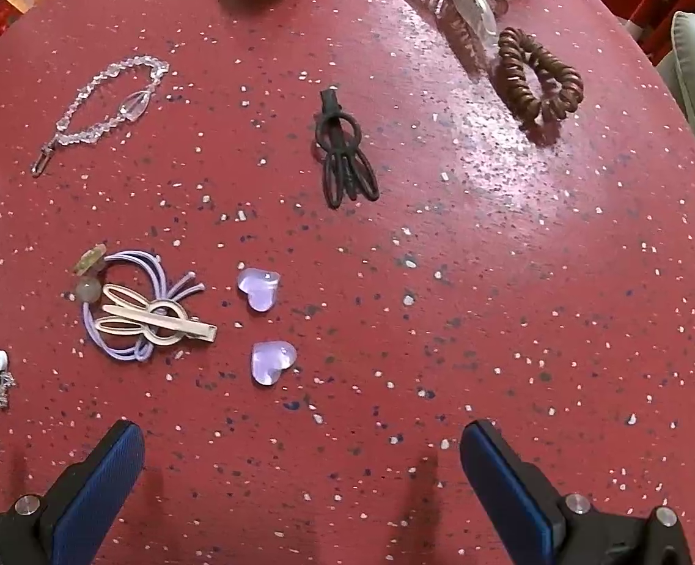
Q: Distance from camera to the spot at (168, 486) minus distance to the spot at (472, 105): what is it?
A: about -23 mm
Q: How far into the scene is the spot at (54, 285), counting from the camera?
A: about 158 mm
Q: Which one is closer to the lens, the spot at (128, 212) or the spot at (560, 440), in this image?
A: the spot at (560, 440)
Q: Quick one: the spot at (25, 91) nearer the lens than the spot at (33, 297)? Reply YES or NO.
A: NO
